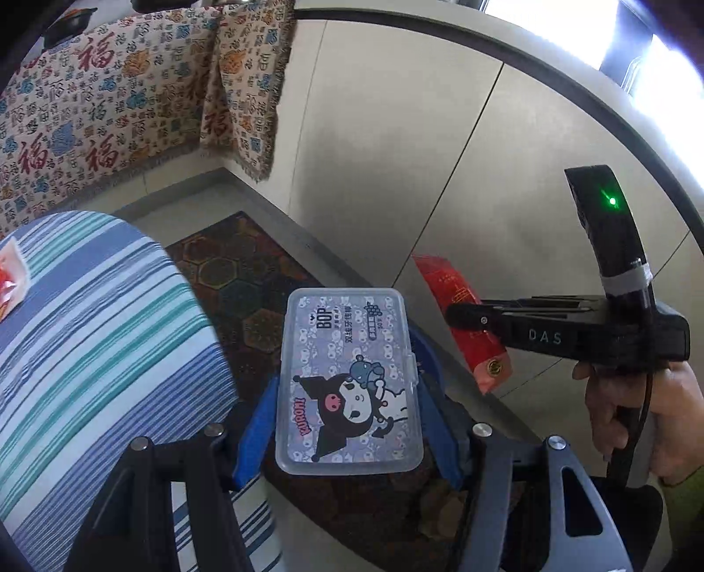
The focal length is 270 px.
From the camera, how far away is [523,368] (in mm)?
518

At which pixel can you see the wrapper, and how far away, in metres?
(449, 283), 0.204 metres

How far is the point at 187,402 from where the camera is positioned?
144 mm

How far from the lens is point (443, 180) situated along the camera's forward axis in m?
0.45

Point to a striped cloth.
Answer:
[89, 334]

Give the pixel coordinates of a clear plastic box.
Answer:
(347, 379)

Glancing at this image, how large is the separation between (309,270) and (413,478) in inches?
26.68

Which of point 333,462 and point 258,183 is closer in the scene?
point 333,462

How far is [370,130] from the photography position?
19.03 inches

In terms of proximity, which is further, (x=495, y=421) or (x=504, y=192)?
(x=495, y=421)

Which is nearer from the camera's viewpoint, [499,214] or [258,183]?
[499,214]

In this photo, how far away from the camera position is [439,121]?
1.259 feet

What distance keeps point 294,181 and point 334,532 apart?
0.92 m

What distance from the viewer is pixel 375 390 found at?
109 mm

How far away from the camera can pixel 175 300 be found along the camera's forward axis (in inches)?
7.27

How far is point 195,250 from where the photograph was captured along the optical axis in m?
0.79

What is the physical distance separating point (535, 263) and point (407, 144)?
0.34m

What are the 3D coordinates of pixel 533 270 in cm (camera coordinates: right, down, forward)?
(34.9, -6.2, 41.0)

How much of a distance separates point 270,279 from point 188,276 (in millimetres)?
263

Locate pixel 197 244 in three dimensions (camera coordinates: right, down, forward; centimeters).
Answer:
(-50.9, -20.2, 80.5)
